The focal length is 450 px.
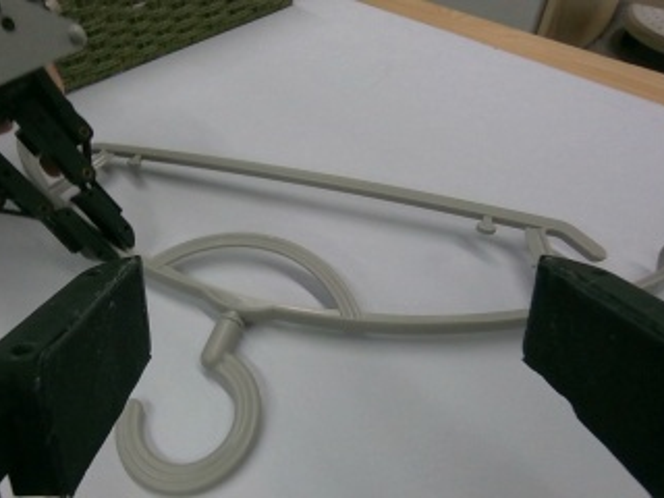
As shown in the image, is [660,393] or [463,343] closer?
[660,393]

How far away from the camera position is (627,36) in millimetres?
1676

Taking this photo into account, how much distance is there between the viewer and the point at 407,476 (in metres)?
0.184

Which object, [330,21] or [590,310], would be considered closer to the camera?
[590,310]

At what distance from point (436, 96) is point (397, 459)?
0.286 metres

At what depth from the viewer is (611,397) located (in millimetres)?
81

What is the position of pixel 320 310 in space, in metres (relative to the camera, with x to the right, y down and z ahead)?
(-0.006, 0.031, 0.232)

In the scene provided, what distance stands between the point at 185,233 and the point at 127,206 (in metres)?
0.051

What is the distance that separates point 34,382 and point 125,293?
1.06 inches

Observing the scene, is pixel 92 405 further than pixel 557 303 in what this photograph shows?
No

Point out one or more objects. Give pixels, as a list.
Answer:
- hanger (291, 312)

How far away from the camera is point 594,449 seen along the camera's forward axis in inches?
7.59

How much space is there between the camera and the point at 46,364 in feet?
0.192

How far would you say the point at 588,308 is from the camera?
0.084 metres

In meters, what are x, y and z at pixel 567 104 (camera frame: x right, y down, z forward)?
(0.182, -0.112, 0.363)

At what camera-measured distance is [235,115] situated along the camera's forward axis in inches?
14.11

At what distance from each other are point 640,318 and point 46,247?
29.4 cm

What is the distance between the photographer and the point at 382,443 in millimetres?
193
